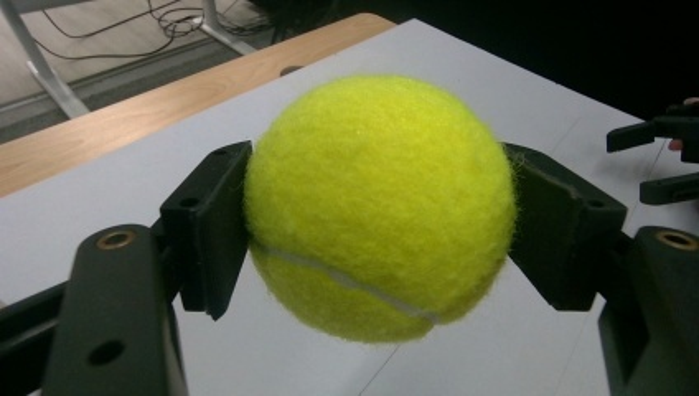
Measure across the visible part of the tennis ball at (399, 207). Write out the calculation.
Real span ≈ 6.7 cm
Endpoints: (246, 216), (513, 201)
Span in the image = √((513 − 246)² + (216 − 201)²) = 267 px
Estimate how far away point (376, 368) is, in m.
0.23
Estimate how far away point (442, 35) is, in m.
0.57
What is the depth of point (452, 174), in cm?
7.9
